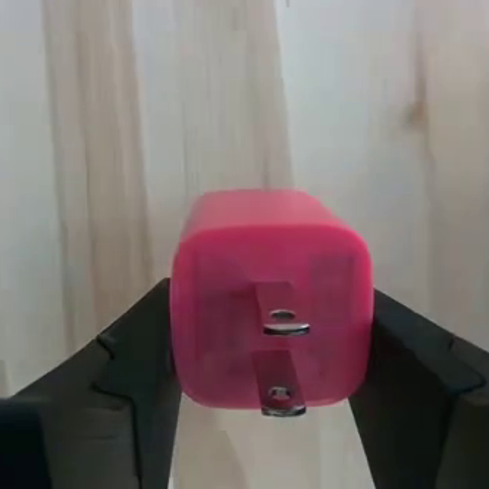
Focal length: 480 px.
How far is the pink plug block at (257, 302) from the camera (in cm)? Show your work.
Physical size ~ 3.4 cm
Endpoints: (171, 302), (372, 302)
Apparent size = 372 - 171 = 201 px
Distance = focal length * physical size / apparent size = 480 * 3.4 / 201 = 8.1 cm
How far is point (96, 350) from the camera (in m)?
0.071
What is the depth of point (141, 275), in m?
0.143
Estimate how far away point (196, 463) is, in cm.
14.3
